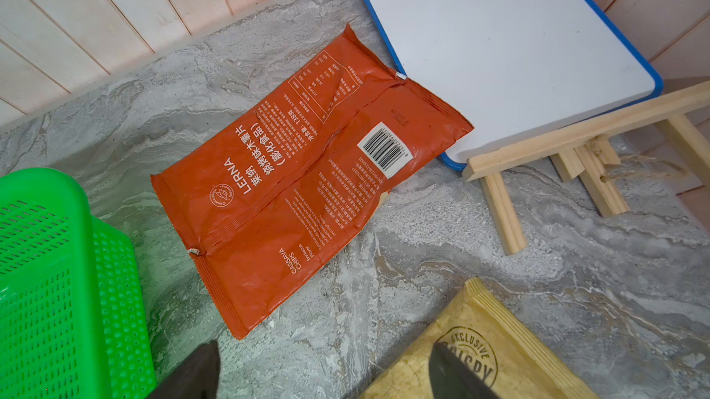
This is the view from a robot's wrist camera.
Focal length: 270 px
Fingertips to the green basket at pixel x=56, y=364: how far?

~33.2 centimetres

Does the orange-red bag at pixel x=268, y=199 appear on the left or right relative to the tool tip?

left

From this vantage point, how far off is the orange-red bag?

~29.1 centimetres

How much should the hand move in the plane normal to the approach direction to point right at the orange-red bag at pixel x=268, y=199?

left 6.3 centimetres / down 3.7 centimetres

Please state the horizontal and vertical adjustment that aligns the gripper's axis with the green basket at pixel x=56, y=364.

left 26.8 centimetres / down 16.5 centimetres

